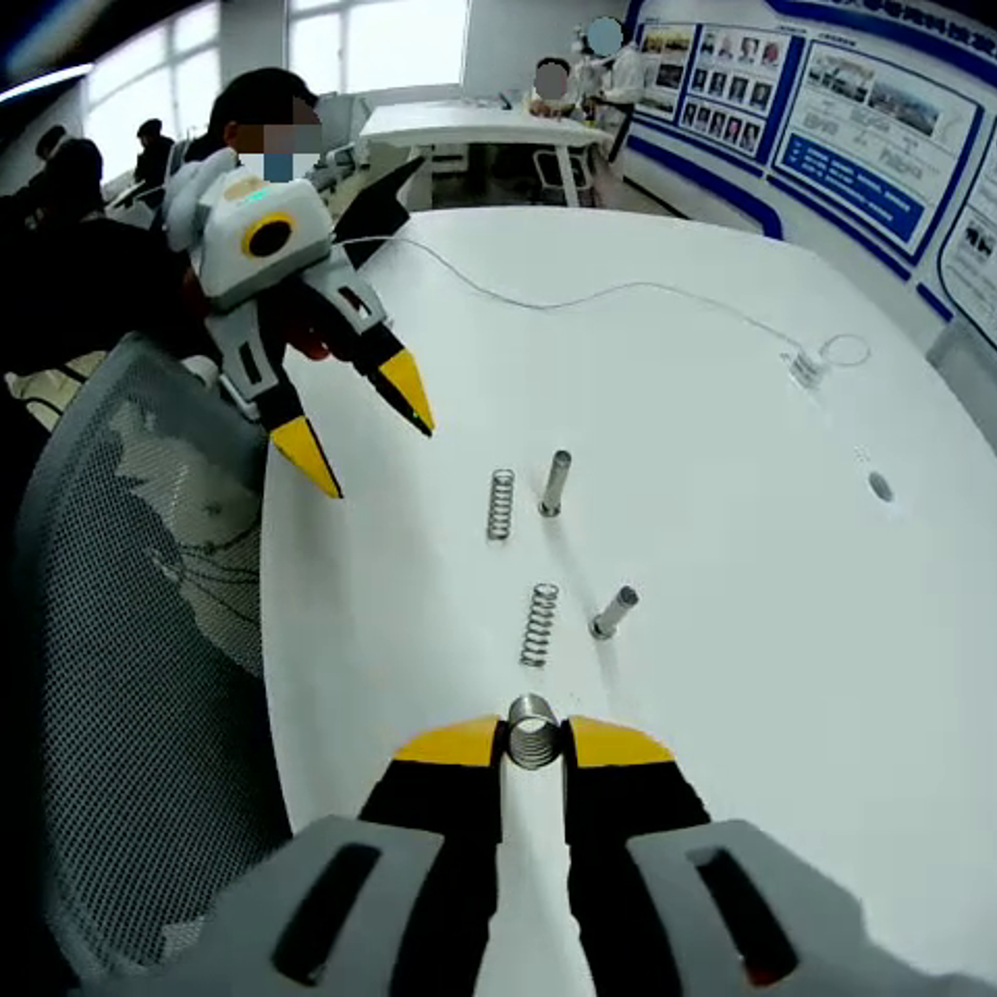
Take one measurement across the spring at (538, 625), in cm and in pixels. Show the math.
Real size ≈ 5.4 cm
Edges: (531, 666), (547, 584)
Size in pixels = sqrt((547 - 531)^2 + (666 - 584)^2) = 84 px
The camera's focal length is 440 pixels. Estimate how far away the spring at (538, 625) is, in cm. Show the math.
Distance from the camera = focal length * real size / size in pixels = 440 * 5.4 / 84 = 28.3 cm
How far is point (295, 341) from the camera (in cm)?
23.1
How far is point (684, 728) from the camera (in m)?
0.24
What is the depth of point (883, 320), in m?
0.69
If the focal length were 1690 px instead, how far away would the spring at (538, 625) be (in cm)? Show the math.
Distance from the camera = focal length * real size / size in pixels = 1690 * 5.4 / 84 = 108.6 cm
